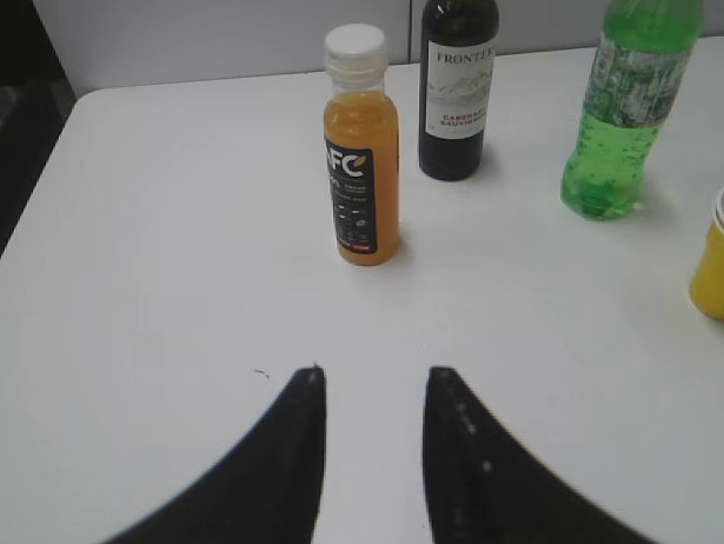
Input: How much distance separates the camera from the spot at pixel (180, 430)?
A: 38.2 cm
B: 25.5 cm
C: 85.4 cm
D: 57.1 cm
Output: A
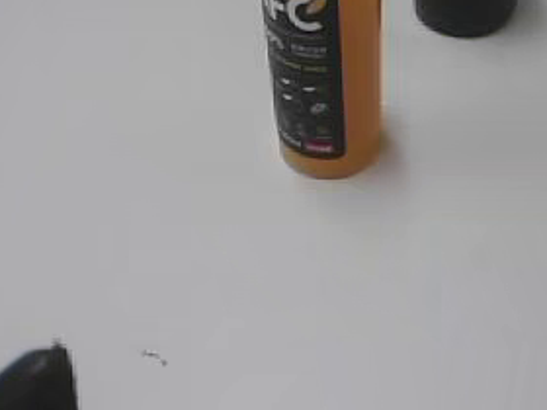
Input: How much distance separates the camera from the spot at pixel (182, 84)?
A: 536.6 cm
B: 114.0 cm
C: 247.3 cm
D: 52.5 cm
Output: D
